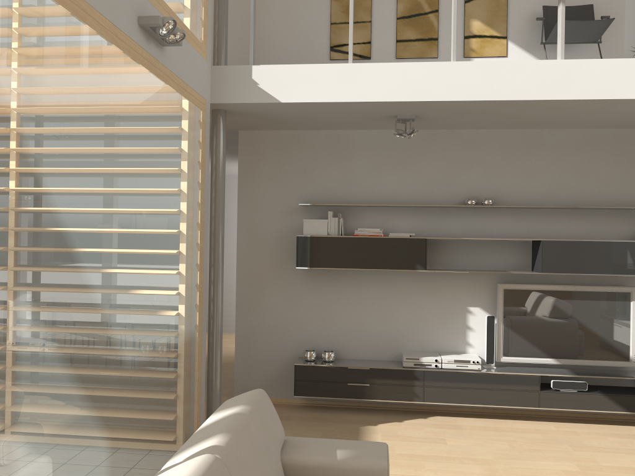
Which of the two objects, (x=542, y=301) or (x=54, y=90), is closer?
(x=54, y=90)

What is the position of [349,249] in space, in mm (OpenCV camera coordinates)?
(295, 106, 5076)

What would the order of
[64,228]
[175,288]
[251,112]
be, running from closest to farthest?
[64,228] → [175,288] → [251,112]

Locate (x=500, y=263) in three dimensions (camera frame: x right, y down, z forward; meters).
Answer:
(1.74, 0.24, 5.22)

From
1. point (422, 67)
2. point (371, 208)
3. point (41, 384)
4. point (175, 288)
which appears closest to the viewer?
point (41, 384)

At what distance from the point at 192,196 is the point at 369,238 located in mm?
1758

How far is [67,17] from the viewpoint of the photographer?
93.9 inches

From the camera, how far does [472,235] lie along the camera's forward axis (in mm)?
5248

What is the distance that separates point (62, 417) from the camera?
2.40 metres

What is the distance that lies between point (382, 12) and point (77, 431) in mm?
4527

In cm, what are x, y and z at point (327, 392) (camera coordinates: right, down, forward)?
(9, 143, 509)

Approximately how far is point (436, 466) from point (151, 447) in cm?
200

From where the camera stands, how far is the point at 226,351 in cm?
784

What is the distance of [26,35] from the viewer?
2112mm

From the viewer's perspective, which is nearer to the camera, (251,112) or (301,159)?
(251,112)

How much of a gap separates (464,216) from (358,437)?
2259 millimetres

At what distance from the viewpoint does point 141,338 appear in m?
3.19

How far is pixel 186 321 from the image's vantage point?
3.94 metres

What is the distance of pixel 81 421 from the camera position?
2556 millimetres

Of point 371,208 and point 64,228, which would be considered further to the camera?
point 371,208

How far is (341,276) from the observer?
17.7 ft

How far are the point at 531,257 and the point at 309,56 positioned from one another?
290 cm

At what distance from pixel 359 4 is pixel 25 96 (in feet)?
13.1
